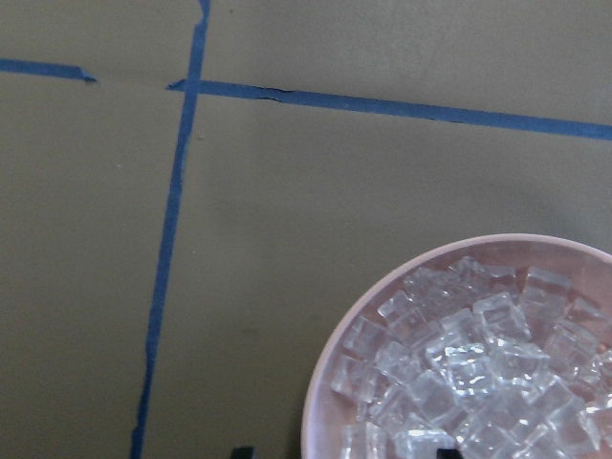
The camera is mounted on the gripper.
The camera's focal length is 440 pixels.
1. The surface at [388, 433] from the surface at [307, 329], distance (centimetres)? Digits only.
8.9
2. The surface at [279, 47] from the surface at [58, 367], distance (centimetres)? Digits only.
28.9
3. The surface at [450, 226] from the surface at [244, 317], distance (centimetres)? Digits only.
16.1
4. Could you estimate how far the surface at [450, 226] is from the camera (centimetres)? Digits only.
31.1
